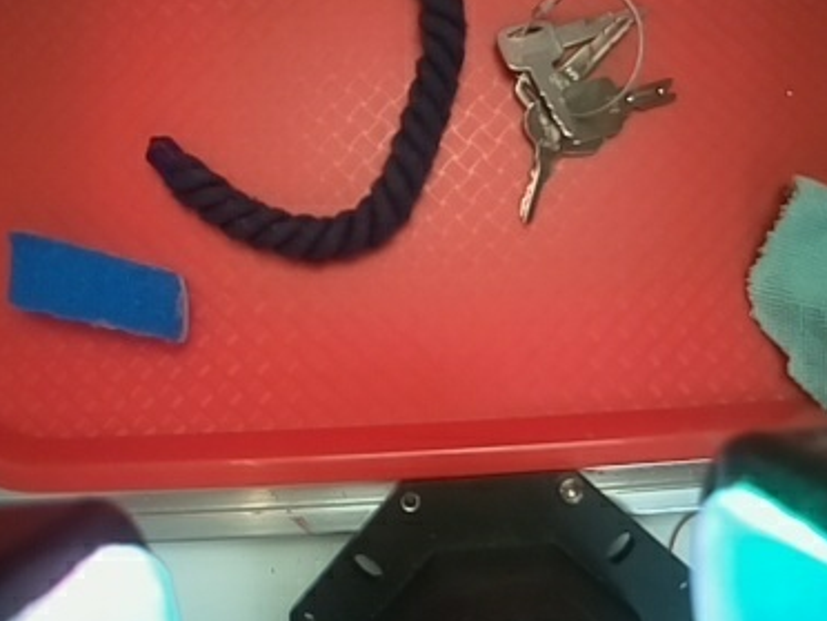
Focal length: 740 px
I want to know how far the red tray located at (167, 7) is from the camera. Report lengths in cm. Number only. 30.2
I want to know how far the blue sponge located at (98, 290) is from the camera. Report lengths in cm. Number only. 28.0
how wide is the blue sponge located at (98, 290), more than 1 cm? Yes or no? Yes
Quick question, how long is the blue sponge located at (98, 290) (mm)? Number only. 72
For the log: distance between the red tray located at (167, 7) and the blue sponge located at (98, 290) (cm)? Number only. 12.1
